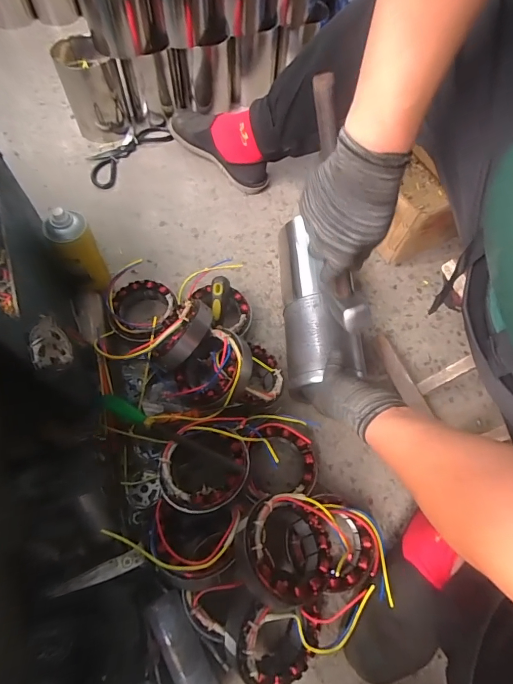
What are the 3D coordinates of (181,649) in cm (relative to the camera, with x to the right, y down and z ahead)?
(-8.7, 35.9, 45.1)

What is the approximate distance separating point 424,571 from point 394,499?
0.125 m

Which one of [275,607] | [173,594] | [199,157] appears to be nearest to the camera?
[275,607]

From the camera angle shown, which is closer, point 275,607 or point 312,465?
point 275,607

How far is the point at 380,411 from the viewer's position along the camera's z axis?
0.431 meters

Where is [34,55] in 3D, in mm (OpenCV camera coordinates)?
(-585, -753, 1016)

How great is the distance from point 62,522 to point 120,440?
0.124 m

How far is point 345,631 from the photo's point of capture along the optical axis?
1.524ft

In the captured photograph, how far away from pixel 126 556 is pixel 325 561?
24.6 centimetres

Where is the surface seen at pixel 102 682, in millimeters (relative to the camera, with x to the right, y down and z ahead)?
(-155, 342, 388)

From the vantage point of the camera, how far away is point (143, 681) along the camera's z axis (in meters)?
0.439

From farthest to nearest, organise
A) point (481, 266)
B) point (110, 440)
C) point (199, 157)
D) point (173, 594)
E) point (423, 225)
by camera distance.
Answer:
1. point (199, 157)
2. point (423, 225)
3. point (110, 440)
4. point (173, 594)
5. point (481, 266)

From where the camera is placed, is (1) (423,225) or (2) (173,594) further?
(1) (423,225)

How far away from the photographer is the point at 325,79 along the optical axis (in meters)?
0.379

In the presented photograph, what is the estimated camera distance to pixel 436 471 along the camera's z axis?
289mm

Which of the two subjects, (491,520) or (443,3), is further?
(443,3)

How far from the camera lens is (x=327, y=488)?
0.575m

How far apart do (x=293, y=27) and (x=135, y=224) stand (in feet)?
2.023

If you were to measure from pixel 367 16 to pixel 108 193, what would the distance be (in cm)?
55.9

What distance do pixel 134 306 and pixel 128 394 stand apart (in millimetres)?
167

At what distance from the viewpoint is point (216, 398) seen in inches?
20.34

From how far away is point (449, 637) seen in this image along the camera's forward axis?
1.239 feet

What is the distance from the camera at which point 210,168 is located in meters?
0.855
